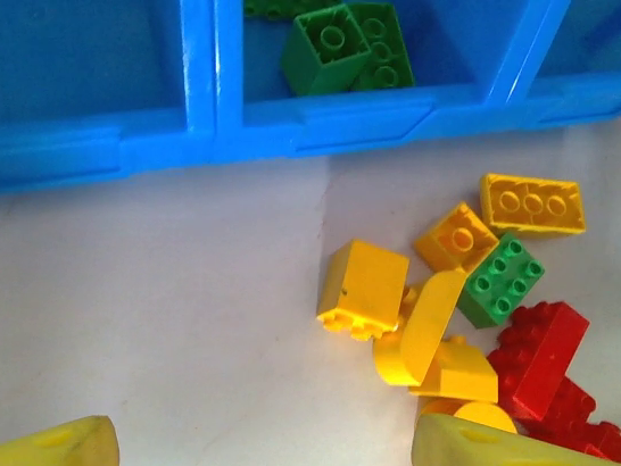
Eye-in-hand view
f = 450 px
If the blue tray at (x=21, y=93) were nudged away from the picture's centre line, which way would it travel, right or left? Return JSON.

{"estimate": "left"}

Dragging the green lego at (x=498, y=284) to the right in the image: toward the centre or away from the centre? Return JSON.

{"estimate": "away from the centre"}

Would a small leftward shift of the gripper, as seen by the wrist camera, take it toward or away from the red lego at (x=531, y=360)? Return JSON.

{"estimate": "away from"}

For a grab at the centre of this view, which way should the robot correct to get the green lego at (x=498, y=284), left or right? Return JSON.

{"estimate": "right"}

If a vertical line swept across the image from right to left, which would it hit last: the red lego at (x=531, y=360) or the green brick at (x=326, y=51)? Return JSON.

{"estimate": "the green brick"}

